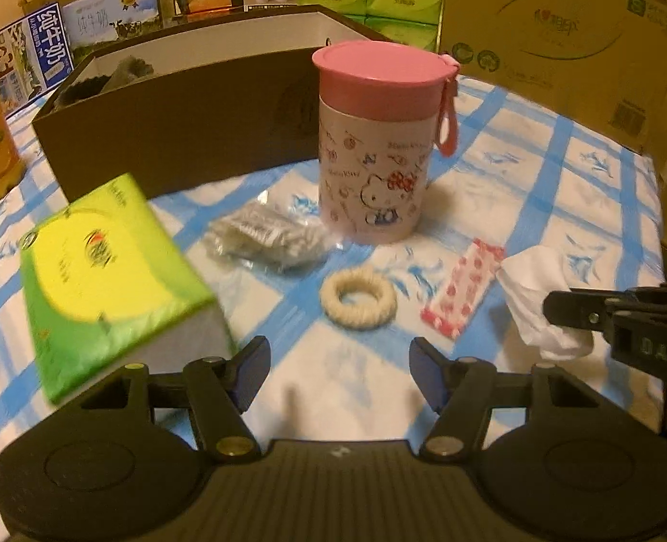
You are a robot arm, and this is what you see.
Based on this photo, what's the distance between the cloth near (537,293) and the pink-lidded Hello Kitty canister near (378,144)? Around 132 mm.
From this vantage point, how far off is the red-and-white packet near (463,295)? Around 241 mm.
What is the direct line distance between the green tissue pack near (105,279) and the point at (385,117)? Around 178 mm.
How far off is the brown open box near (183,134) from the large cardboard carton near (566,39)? Around 544 mm.
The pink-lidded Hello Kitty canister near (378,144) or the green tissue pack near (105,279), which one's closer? The green tissue pack.
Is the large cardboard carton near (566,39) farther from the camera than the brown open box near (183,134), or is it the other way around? The large cardboard carton.
